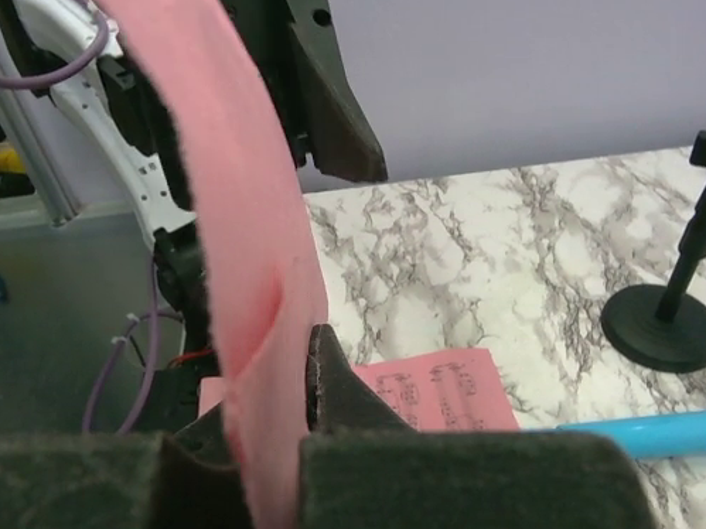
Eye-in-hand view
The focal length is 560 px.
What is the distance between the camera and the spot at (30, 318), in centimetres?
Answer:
about 65cm
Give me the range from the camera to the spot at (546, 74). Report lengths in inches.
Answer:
about 30in
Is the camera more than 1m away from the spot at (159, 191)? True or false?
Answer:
false
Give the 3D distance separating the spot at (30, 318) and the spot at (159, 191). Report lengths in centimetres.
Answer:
about 28cm
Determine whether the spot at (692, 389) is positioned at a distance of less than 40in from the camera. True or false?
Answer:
true
